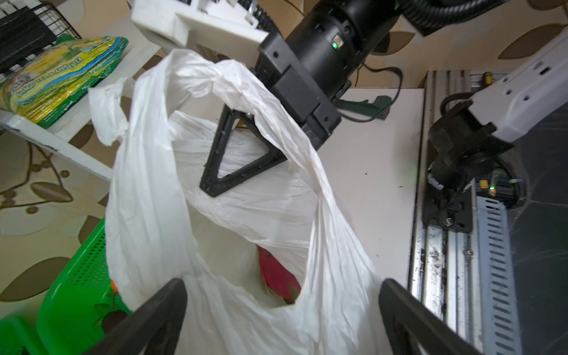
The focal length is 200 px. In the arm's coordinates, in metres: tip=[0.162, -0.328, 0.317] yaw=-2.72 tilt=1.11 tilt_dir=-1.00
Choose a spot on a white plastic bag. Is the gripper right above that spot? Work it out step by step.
White plastic bag: at (281, 210)
Where the gripper would land: (331, 318)
Offset right in the image ≈ -0.014 m
Offset up in the image ≈ 0.064 m
Image right, in the arm's axes = (cos(yaw), sin(yaw)) = (cos(-2.72), sin(-2.72)) = (-0.912, -0.409)
Image up, in the arm's axes = (-sin(yaw), cos(yaw)) = (0.409, -0.912)
Move = offset right × image right + offset up × image up = -0.014 × (-0.912, -0.409) + 0.064 × (0.409, -0.912) = (0.039, -0.053) m
New position = tip + move = (0.162, -0.328) + (0.039, -0.053) = (0.201, -0.381) m
Length of the move = √(0.039² + (-0.053)²) = 0.066 m
Lined up (within 0.02 m)? 0.066 ≥ 0.02, so no
